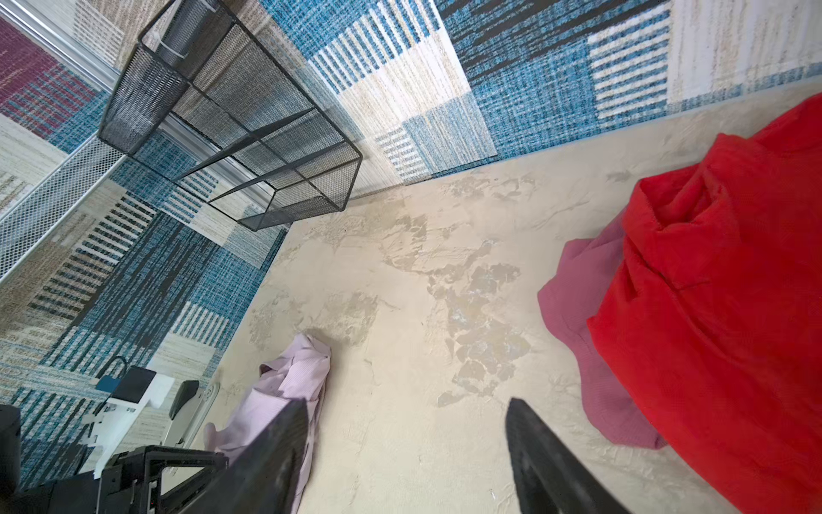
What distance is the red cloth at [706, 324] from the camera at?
About 17.0 centimetres
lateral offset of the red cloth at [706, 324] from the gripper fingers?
Right 17.8 centimetres
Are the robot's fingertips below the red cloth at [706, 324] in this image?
Yes
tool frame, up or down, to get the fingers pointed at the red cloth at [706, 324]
Down
